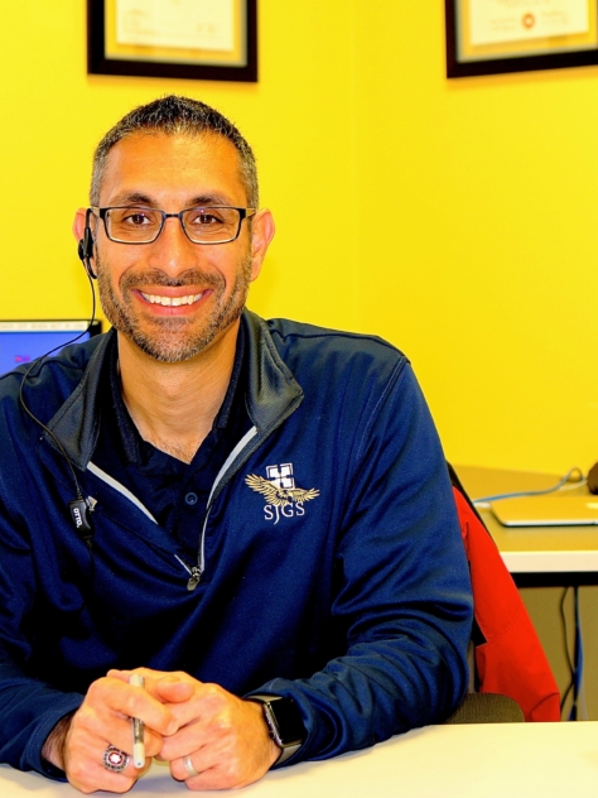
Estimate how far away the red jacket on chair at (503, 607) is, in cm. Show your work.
Edges: (453, 486), (548, 722)
True size ≈ 34.0 cm
Apparent size = √((548 − 453)² + (722 − 486)²) = 254 px
Focal length ≈ 1140 px
Distance = focal length × true size / apparent size = 1140 × 34.0 / 254 = 152.6 cm
